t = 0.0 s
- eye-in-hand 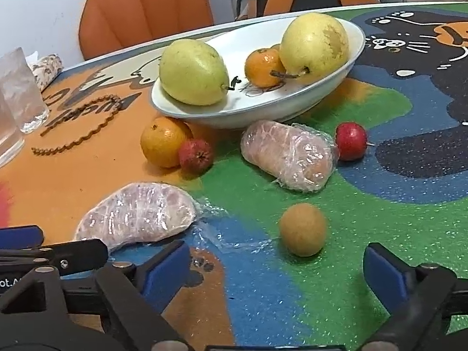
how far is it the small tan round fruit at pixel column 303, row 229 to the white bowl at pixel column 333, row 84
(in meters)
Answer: 0.132 m
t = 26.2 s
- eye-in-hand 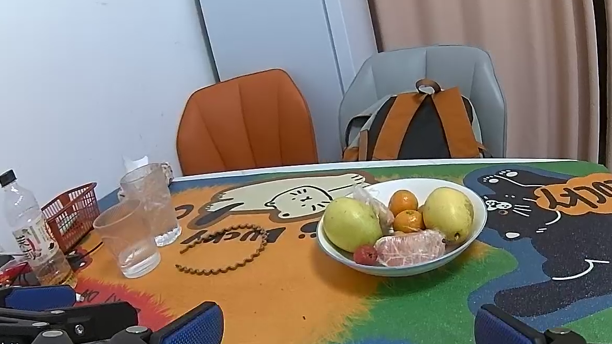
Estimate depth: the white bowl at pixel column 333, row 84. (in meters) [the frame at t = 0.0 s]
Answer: 0.269 m
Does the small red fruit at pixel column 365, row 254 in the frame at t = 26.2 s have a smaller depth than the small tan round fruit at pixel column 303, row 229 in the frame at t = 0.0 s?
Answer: no
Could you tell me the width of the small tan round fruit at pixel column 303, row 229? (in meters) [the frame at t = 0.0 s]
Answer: 0.025 m
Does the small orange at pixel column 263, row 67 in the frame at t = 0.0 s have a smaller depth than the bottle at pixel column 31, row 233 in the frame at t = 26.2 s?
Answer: yes
